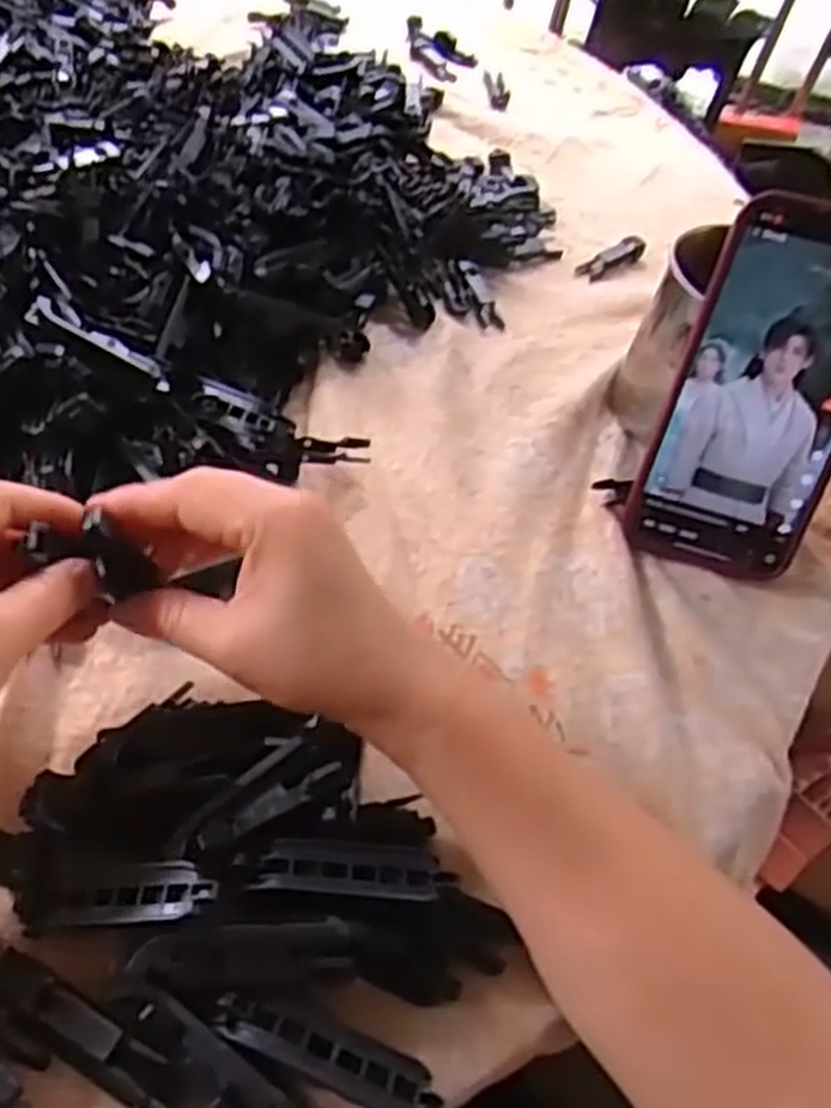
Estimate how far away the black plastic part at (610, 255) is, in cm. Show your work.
Edge pixels: (577, 277), (643, 239)
Physical span ≈ 4.7 cm
Apparent span = √((643 - 577)² + (277 - 239)²) = 76 px
Focal length ≈ 930 px
Depth = focal length · physical span / apparent span = 930 · 4.7 / 76 = 57.5 cm
